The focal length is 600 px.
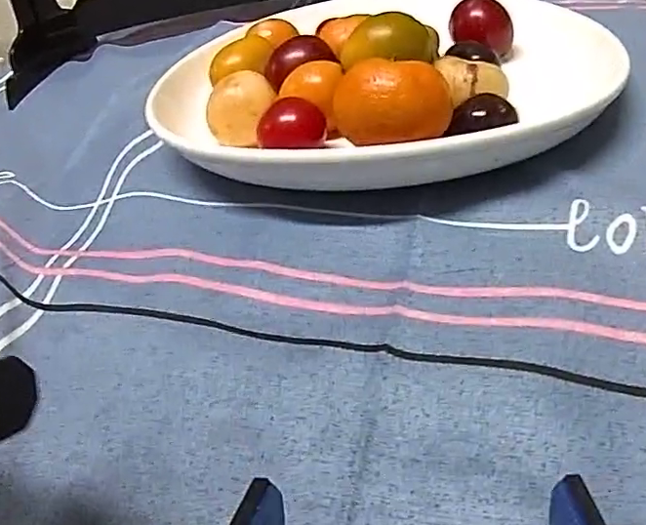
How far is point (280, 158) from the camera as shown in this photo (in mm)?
220

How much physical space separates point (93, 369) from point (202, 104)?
18.6cm

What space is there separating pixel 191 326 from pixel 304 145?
0.09m

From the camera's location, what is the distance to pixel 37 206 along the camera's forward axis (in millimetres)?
310

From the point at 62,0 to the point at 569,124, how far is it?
4.575ft

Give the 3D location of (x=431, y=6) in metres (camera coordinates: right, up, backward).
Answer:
(0.069, 0.179, -0.386)

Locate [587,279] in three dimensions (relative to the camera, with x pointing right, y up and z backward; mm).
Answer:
(88, -4, -187)

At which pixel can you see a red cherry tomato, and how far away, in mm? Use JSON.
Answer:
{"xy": [293, 124], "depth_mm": 255}

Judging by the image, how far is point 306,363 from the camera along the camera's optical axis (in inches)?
7.36

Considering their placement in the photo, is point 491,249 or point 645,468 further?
point 491,249

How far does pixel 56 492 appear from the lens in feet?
0.55

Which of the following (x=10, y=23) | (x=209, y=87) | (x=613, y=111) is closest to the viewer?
(x=613, y=111)

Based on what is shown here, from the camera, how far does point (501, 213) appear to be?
0.739ft

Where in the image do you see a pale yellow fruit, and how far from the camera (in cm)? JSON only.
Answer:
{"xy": [241, 107], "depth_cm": 27.9}

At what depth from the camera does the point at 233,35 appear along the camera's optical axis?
384mm

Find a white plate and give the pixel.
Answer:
(566, 102)

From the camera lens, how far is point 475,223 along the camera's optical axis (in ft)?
0.74

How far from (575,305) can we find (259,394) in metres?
0.10

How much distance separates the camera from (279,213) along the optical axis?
25.4cm

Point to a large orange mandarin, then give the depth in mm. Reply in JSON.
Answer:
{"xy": [392, 100], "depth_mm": 208}

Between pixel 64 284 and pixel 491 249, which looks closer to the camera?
pixel 491 249
